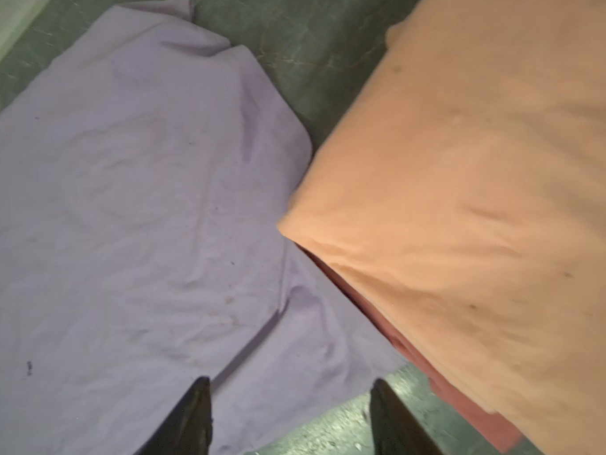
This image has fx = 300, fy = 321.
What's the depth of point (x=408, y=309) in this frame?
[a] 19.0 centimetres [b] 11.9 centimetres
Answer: [a]
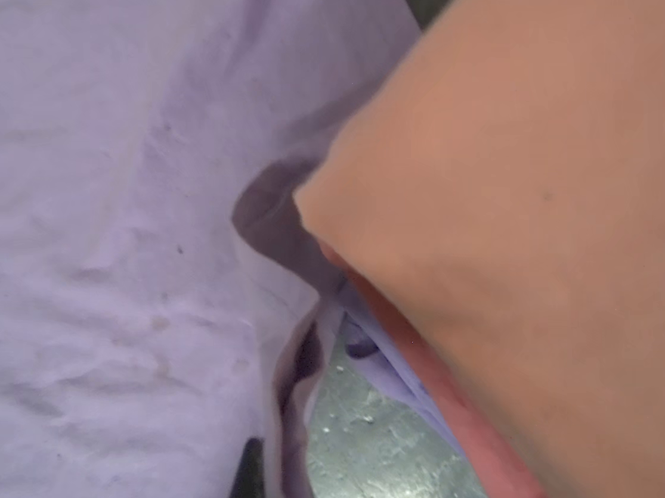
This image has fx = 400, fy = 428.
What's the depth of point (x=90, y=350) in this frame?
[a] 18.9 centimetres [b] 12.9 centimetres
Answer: [a]
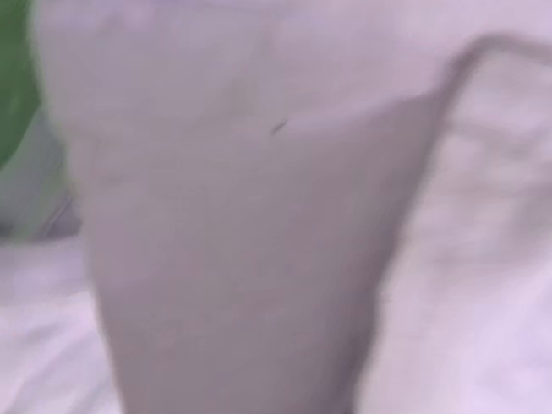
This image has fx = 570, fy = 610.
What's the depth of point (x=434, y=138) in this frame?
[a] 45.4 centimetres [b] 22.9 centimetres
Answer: [b]
